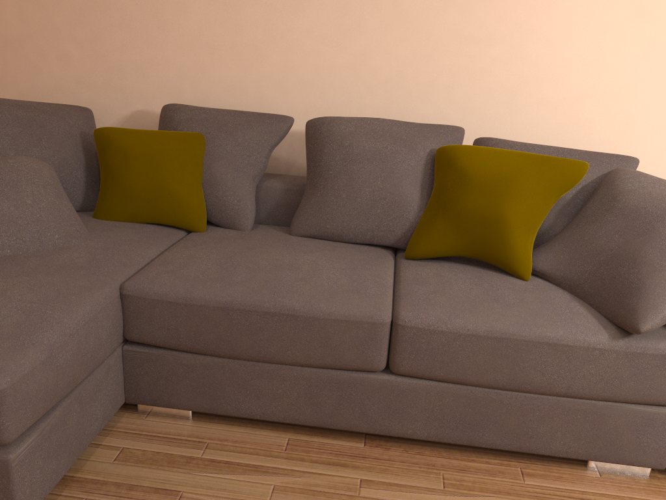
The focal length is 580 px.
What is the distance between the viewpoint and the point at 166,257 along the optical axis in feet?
7.78

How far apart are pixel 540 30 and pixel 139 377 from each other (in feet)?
8.36

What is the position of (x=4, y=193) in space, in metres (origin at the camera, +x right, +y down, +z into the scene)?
(-1.29, -0.22, 2.25)

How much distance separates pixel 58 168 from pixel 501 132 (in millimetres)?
2288

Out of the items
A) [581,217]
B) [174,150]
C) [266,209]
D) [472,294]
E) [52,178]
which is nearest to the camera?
[472,294]

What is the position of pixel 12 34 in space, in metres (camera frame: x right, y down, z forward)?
(-1.84, -1.24, 3.32)

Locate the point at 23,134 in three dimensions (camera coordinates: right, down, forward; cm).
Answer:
(-145, -54, 270)

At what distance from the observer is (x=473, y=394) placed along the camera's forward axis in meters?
2.05

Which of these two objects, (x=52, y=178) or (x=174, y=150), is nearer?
(x=52, y=178)

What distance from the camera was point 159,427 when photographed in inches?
86.6

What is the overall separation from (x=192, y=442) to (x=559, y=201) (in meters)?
1.80

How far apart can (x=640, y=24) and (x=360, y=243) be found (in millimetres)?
1824

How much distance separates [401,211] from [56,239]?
4.77ft

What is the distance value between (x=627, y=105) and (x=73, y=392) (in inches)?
116

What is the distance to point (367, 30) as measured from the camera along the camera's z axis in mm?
3081

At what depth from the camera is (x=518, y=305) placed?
209cm

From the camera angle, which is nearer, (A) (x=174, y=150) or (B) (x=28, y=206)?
(B) (x=28, y=206)

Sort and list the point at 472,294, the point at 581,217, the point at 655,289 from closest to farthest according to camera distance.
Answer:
1. the point at 655,289
2. the point at 472,294
3. the point at 581,217

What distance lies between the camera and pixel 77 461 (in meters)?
2.00

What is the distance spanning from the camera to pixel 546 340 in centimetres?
195

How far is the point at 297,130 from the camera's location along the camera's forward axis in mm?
3289

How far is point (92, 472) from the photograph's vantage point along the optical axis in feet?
6.38

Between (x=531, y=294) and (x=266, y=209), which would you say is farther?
(x=266, y=209)
